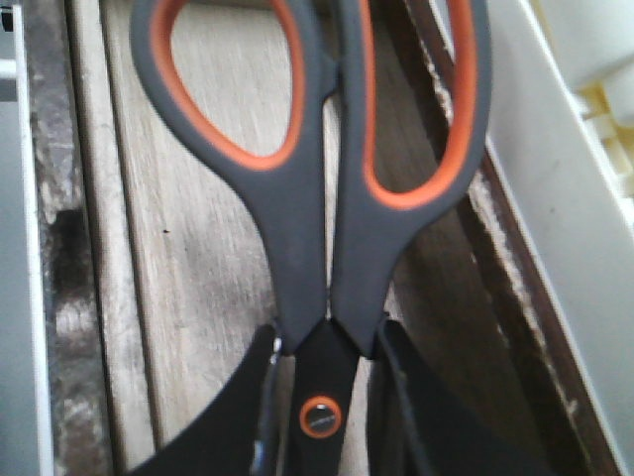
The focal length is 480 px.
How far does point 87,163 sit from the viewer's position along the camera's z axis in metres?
0.142

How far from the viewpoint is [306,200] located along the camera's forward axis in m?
0.110

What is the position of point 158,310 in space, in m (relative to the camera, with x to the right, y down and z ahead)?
(-0.056, 0.029, 0.170)

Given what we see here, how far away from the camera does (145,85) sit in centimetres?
10.5

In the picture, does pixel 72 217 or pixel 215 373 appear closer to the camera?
pixel 72 217

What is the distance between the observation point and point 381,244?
0.115 metres

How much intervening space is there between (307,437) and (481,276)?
2.64 inches

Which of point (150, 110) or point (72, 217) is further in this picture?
point (150, 110)

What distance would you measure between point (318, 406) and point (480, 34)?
0.094 meters

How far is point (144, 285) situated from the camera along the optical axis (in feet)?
0.560

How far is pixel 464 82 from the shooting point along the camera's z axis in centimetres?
11.1

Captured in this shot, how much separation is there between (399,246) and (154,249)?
0.100m

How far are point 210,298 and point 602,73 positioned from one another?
13.9cm

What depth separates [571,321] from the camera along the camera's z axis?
0.125 m

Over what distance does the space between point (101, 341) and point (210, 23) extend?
6.35 inches

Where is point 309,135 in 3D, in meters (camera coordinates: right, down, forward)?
(-0.002, -0.020, 0.105)

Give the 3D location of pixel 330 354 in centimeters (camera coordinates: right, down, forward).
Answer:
(0.2, 3.1, 11.8)

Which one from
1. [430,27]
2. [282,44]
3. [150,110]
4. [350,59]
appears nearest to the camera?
[350,59]

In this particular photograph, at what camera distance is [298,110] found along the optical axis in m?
0.104

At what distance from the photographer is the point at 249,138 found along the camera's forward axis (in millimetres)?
208

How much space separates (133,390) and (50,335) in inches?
0.96

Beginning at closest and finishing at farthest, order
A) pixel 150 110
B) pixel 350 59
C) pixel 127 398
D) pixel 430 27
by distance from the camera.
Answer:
pixel 350 59
pixel 127 398
pixel 430 27
pixel 150 110

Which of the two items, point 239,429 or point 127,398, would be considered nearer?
point 239,429
